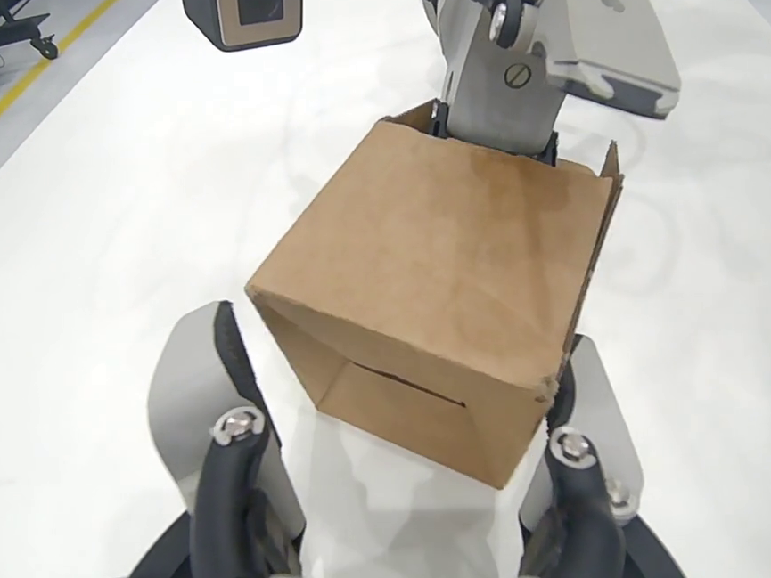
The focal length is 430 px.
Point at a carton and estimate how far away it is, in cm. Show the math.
Pixel: (443, 270)
Edge pixels: (306, 209), (576, 326)
Size in the image = √((576 - 306)² + (326 - 209)²) = 294 px
Actual size ≈ 8.1 cm
Depth = focal length × actual size / size in the image = 430 × 8.1 / 294 = 11.8 cm
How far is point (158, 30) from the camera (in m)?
0.379
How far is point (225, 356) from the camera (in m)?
0.098
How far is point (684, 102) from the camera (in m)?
0.288
